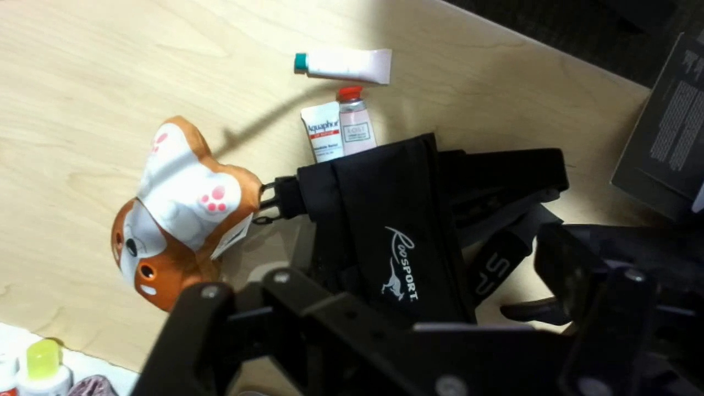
**how about the spot at <614, 115>, is it farther than 5 inches from the camera**
Yes

**What's the distance to the spot at <492, 267> from the camera position?**
12.4 inches

**Does the photo show a dark flat box?**
Yes

**Point to the orange-and-white plush dog, then give the depth in inches.**
<187, 204>, 10.2 inches

